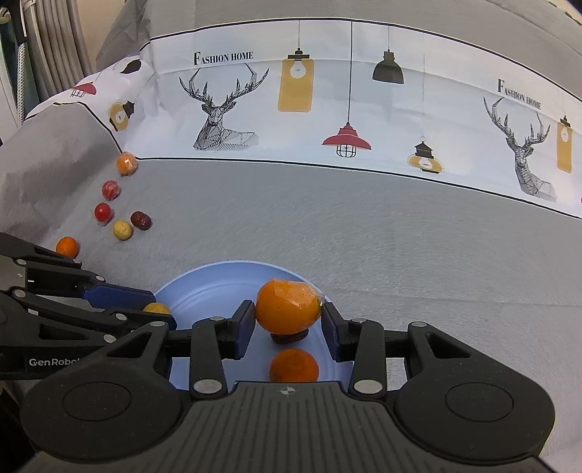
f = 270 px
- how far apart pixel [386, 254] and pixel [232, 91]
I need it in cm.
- 42.3 centimeters
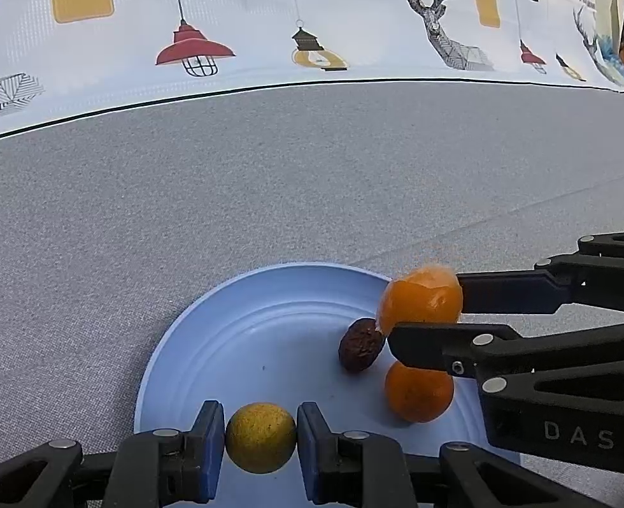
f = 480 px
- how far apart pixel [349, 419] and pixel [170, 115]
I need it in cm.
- 27.9 centimeters
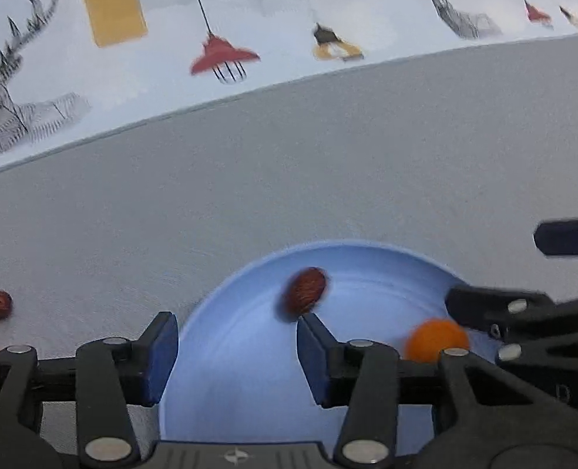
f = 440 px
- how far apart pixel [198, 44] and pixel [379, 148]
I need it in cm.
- 23.7 centimeters
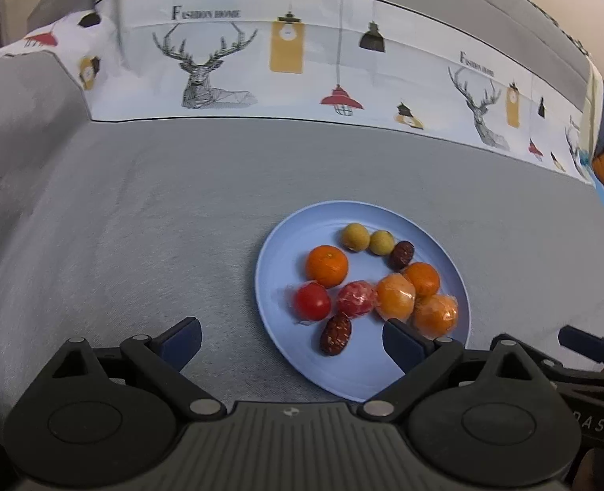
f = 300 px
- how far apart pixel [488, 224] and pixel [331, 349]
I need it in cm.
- 31.7 centimeters
